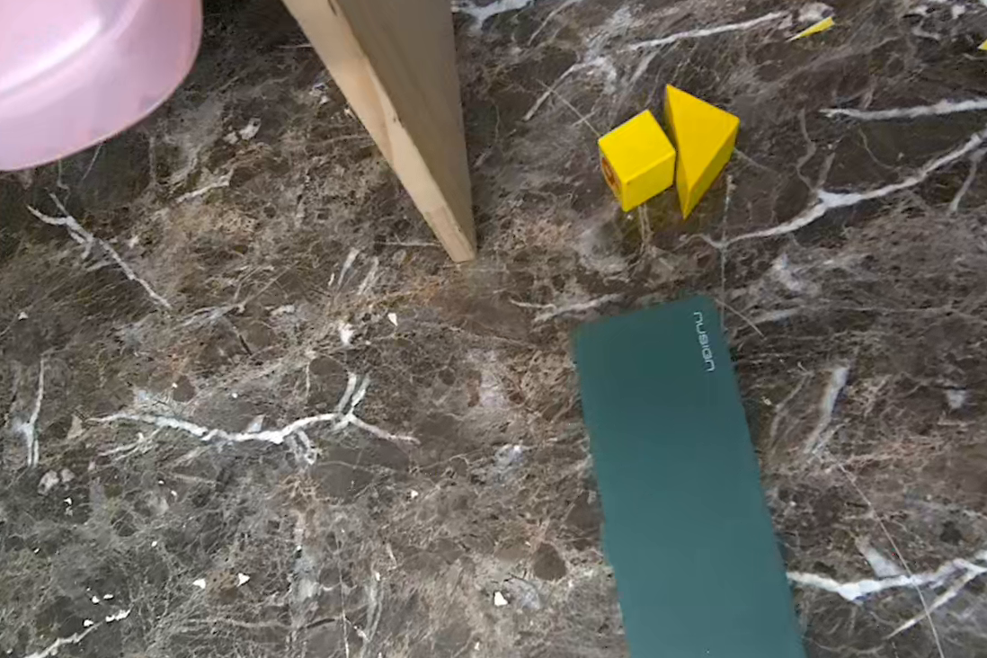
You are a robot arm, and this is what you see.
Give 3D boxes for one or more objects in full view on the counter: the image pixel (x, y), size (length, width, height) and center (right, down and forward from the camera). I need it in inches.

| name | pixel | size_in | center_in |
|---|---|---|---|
| yellow triangular block | [704, 136] | [2.2, 1.2, 1.2] | [4.2, -3.1, 12.8] |
| yellow cube block | [638, 161] | [1.3, 1.2, 1.2] | [2.9, -3.0, 13.0] |

